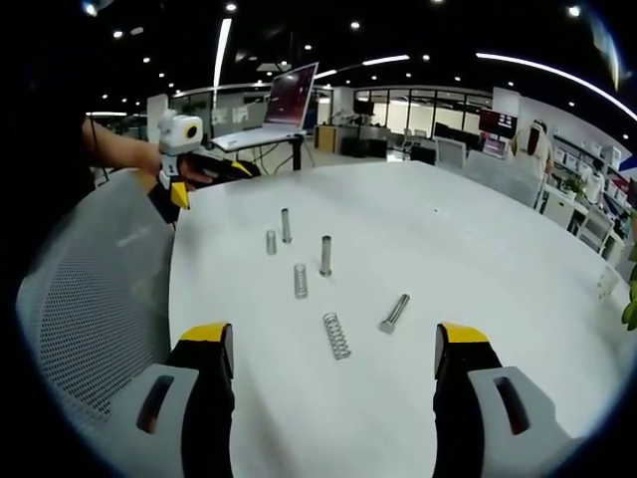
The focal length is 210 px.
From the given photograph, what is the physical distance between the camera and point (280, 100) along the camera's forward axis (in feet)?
2.195

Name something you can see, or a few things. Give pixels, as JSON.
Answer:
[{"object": "grey mesh chair", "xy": [89, 289]}]

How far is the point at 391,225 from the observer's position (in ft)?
1.369

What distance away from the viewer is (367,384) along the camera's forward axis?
0.505ft

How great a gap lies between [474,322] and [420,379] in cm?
11.4

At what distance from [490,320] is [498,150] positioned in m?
3.419

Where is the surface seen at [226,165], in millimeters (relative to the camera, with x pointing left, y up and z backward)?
(193, 134, -362)

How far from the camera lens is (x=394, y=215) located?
461 mm

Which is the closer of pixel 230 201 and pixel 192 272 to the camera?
pixel 192 272

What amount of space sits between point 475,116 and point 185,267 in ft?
20.778

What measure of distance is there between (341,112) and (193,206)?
574.6cm

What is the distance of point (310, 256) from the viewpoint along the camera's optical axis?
1.065 ft

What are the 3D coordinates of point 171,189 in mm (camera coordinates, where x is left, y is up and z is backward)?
(234, 68, -252)

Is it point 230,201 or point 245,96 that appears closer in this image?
point 230,201

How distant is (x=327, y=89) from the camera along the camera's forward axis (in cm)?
508.3

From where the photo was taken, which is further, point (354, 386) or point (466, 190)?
point (466, 190)

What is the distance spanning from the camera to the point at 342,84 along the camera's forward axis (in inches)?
199.04

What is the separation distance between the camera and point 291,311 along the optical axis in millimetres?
231
